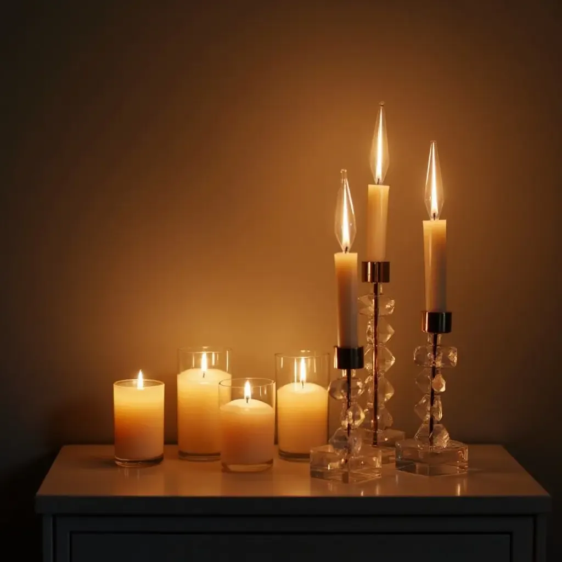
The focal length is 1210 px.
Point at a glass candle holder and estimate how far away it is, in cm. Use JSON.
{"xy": [200, 400], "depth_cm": 137.9}
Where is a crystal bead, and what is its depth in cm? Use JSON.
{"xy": [440, 357], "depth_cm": 132.4}
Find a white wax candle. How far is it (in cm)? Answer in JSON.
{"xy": [436, 264], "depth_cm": 131.0}
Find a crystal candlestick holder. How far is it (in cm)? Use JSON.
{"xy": [379, 360], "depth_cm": 136.0}
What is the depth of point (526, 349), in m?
1.462
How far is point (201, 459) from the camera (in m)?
1.383
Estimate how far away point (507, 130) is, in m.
1.447
